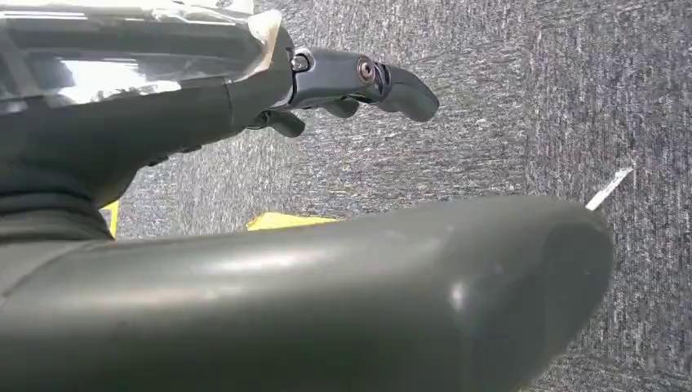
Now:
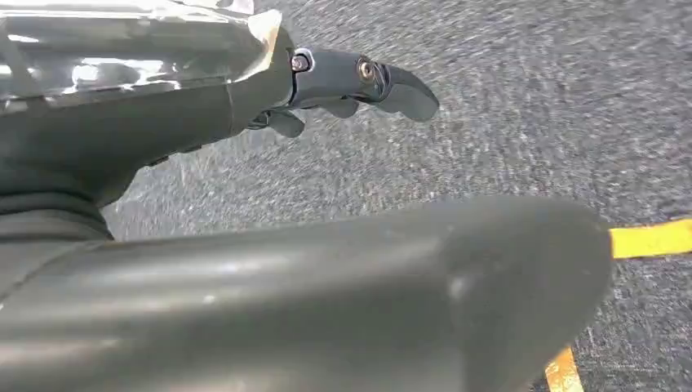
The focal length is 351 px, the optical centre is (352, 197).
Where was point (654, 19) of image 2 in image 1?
out of view
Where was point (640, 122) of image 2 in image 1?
out of view
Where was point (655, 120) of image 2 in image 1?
out of view
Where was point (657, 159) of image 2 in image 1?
out of view
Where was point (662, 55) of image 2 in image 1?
out of view
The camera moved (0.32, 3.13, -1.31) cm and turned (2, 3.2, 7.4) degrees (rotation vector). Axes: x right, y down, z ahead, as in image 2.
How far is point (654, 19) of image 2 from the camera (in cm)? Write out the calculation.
In image 1: out of view, so can't triangulate
Depth by eye ≈ 39.4 cm
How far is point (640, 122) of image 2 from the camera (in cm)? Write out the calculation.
In image 1: out of view, so can't triangulate
Depth by eye ≈ 39.7 cm
